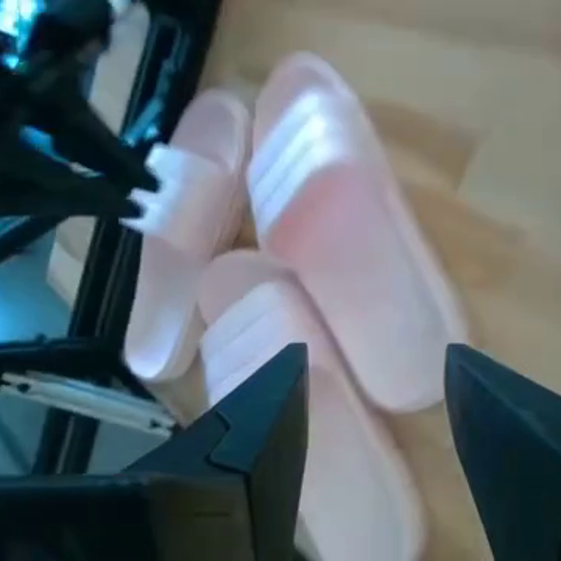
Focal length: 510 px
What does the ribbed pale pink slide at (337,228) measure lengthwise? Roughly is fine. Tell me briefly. It's 26 cm long.
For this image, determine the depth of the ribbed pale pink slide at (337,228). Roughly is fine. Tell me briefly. 33 cm.
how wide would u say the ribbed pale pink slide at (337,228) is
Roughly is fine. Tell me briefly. I'd say 9 cm.
